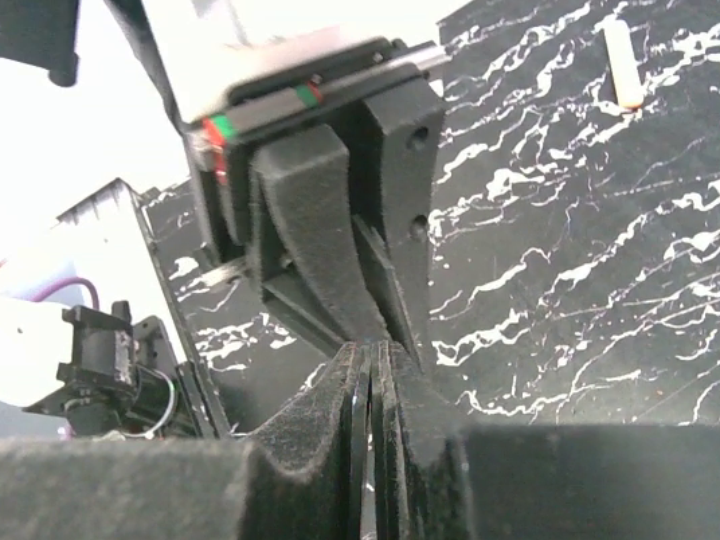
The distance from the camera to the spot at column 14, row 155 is 61 cm.
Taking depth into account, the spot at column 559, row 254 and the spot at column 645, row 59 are 26 cm apart.
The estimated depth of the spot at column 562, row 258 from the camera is 48 cm.
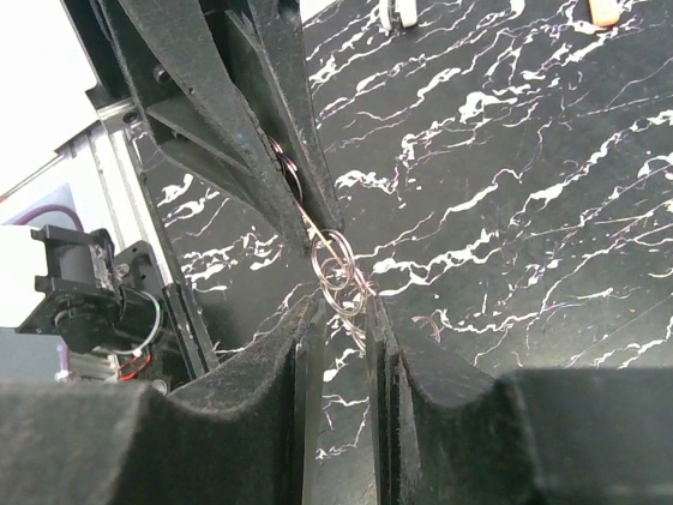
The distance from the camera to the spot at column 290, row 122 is 16 cm.
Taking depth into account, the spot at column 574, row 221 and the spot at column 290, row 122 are 33 cm apart.
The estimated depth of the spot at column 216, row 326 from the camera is 48 cm.
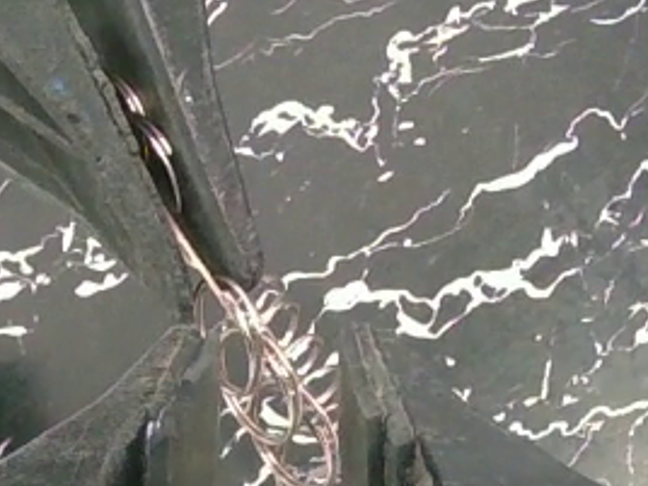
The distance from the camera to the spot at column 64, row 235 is 50 cm.
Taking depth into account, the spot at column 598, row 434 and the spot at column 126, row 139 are 29 cm apart.
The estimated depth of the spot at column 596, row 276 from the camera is 42 cm.
